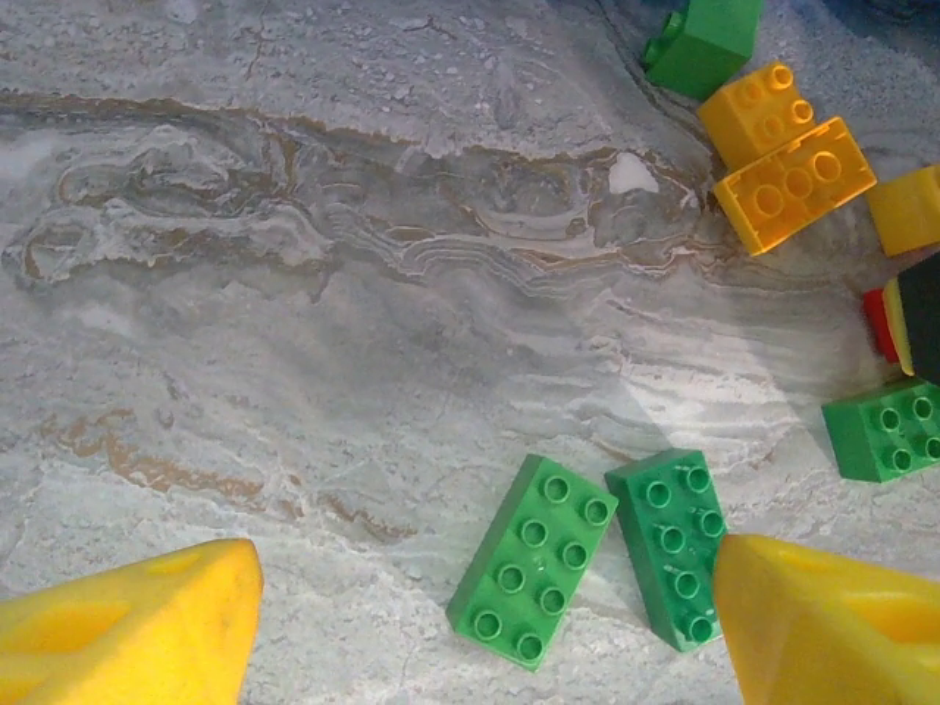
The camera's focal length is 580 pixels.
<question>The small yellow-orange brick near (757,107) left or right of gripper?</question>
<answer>Right</answer>
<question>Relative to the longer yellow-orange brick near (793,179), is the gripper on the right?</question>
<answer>No</answer>
